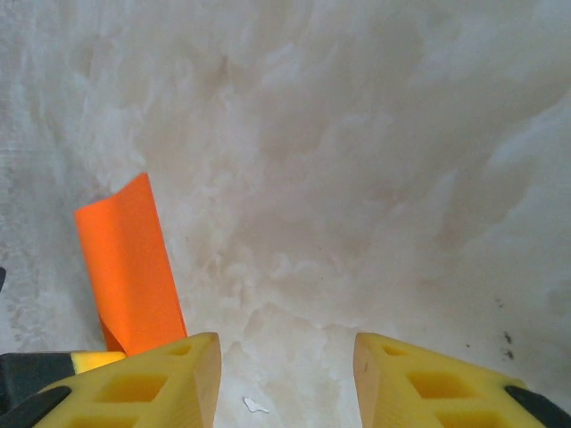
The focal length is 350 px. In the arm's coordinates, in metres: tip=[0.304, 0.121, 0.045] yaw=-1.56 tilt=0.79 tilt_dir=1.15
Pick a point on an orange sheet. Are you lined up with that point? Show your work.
Orange sheet: at (123, 247)
Spot straight below the gripper: (359, 308)
Gap right in the picture ≈ -0.177 m
Gap up in the picture ≈ -0.005 m, ignoring height (the point only appears above the landing spot because of the viewpoint)
Picture right, in the arm's axes = (cos(yaw), sin(yaw)) = (cos(-1.56), sin(-1.56)) = (0.011, -1.000)
Picture up, in the arm's axes = (-sin(yaw), cos(yaw)) = (1.000, 0.011)
Move = gap right * picture right + gap up * picture up = -0.177 * (0.011, -1.000) + (-0.005) * (1.000, 0.011) = (-0.007, 0.177) m
New position = tip + move = (0.304, 0.121) + (-0.007, 0.177) = (0.297, 0.298) m
Length of the move = sqrt((-0.007)^2 + 0.177^2) = 0.177 m
Lined up (within 0.02 m)? 0.177 >= 0.02, so no
